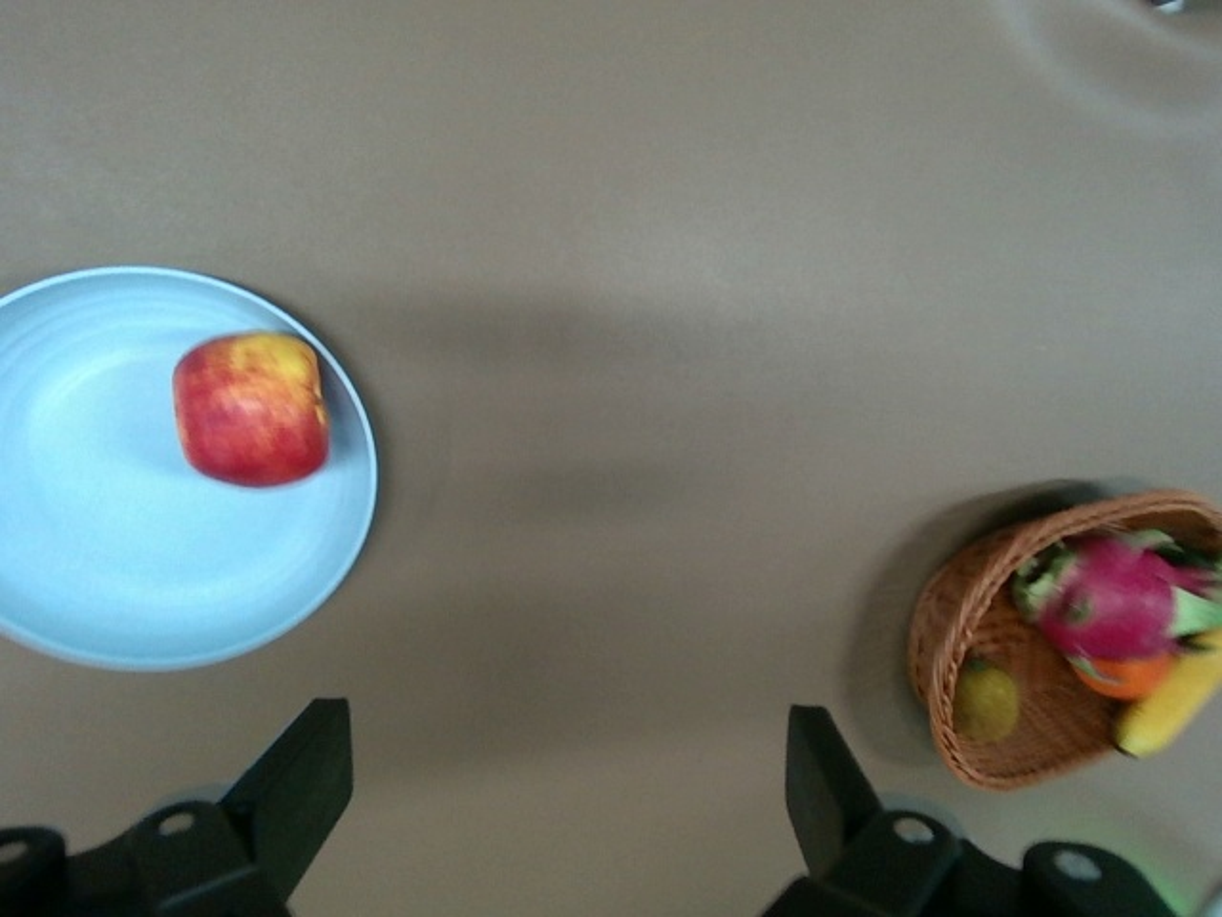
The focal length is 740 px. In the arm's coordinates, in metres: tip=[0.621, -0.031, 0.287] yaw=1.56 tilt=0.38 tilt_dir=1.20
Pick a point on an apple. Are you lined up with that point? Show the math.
Apple: at (251, 409)
Spot straight below the gripper: (421, 476)
Error right in the image ~ -0.078 m
Error up in the image ~ 0.054 m
Image right, in the arm's axes = (cos(yaw), sin(yaw)) = (cos(1.56), sin(1.56)) = (0.011, 1.000)
Image up, in the arm's axes = (-sin(yaw), cos(yaw)) = (-1.000, 0.011)
Move = error right * image right + error up * image up = -0.078 * (0.011, 1.000) + 0.054 * (-1.000, 0.011) = (-0.055, -0.077) m
New position = tip + move = (0.621, -0.031) + (-0.055, -0.077) = (0.566, -0.108) m
Distance to move = sqrt((-0.055)**2 + (-0.077)**2) = 0.095 m
Lined up (within 0.02 m)? 0.095 >= 0.02, so no
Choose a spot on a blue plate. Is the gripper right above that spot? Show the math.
Blue plate: at (115, 574)
Spot straight below the gripper: (421, 476)
Error right in the image ~ -0.157 m
Error up in the image ~ -0.033 m
Image right, in the arm's axes = (cos(yaw), sin(yaw)) = (cos(1.56), sin(1.56)) = (0.011, 1.000)
Image up, in the arm's axes = (-sin(yaw), cos(yaw)) = (-1.000, 0.011)
Move = error right * image right + error up * image up = -0.157 * (0.011, 1.000) + (-0.033) * (-1.000, 0.011) = (0.031, -0.157) m
New position = tip + move = (0.621, -0.031) + (0.031, -0.157) = (0.652, -0.188) m
Distance to move = sqrt(0.031**2 + (-0.157)**2) = 0.160 m
Lined up (within 0.02 m)? 0.160 >= 0.02, so no
